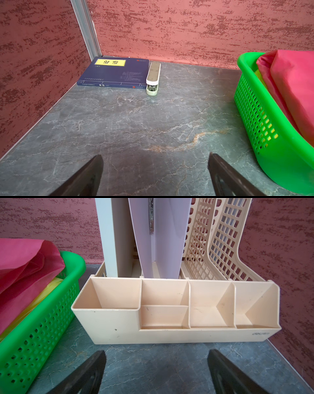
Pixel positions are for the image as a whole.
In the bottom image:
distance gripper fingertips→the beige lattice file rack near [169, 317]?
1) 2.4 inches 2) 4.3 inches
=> 2
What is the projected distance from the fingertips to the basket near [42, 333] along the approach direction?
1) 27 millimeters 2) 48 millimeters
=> 2
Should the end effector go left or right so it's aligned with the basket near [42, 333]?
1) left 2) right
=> 1
